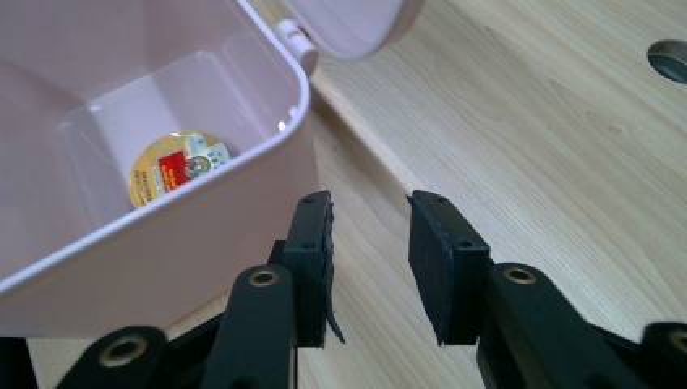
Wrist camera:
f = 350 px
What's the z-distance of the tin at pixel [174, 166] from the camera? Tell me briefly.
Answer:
Maybe 235 millimeters.
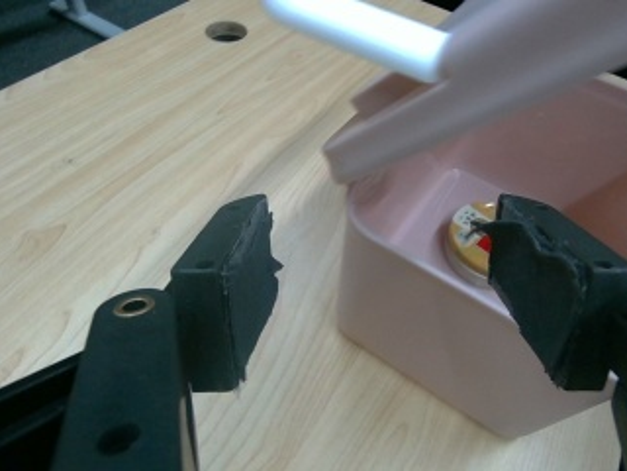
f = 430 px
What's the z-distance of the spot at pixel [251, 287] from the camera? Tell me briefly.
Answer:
Maybe 90 millimeters.
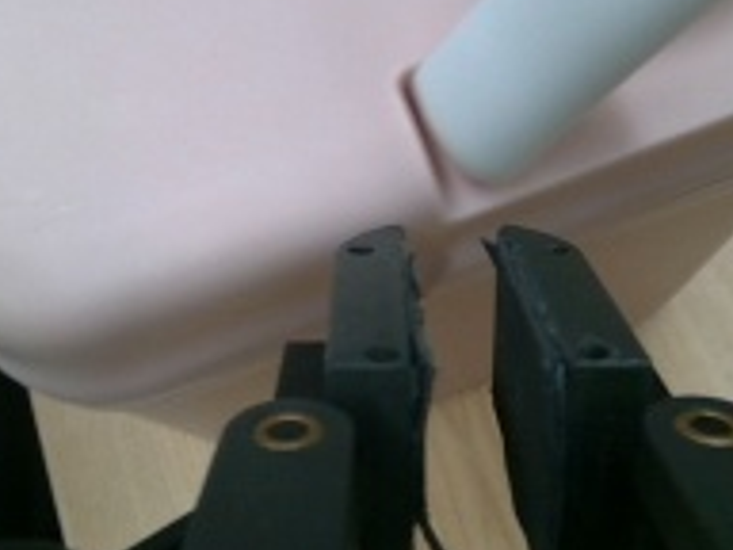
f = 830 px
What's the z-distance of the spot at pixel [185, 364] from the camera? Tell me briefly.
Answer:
Maybe 126 millimeters.
